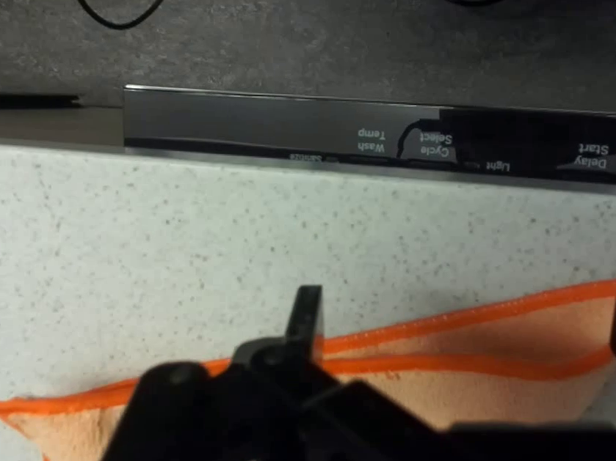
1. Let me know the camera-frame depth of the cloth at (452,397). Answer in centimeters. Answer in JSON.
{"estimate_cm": 18.9}
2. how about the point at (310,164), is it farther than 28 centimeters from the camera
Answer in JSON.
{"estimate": false}
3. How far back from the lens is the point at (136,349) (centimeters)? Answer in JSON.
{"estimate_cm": 24.4}
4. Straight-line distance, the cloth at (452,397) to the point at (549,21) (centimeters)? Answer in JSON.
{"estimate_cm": 93.1}
